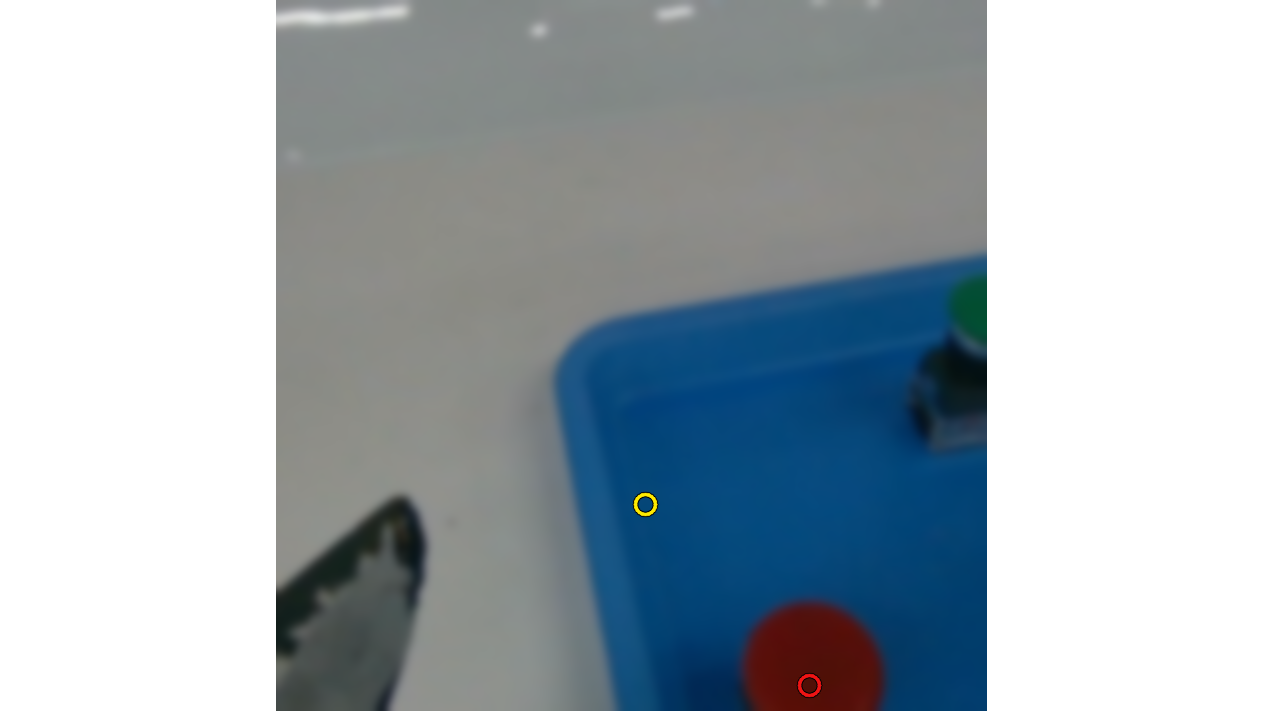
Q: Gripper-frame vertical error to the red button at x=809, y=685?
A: down: 12 cm
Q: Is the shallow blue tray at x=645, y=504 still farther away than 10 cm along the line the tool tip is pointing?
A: yes
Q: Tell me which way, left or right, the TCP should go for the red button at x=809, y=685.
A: right
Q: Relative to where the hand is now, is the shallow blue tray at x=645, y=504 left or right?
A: left
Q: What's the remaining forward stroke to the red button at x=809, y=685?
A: 7 cm
